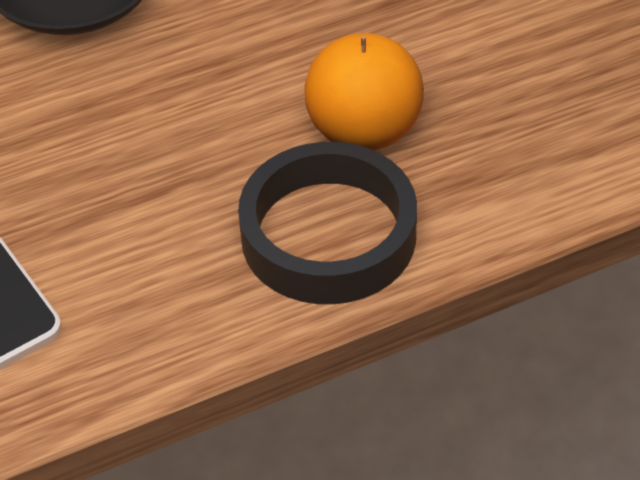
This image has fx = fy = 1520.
Which lies at the greater depth: the point at (5,272) or the point at (17,6)?
The point at (17,6) is further away.
The point at (304,269) is less than 1300 mm from camera, true?
yes
Quick check: how far is the point at (61,15) from the point at (416,299) (millimeters)?
About 307 mm, straight-line.
How far are the point at (80,354) and the point at (17,6) from each other (millimeters)?
I'd say 270 mm.
Of the two, the point at (61,15) and the point at (80,354), which is closest to the camera?
The point at (80,354), I think.
How far back from the lens is the point at (416,299) (millimeters)?
The camera is 790 mm from the point at (416,299).
What's the range from the camera to the point at (506,150) (millimeters)?
That's 857 mm.
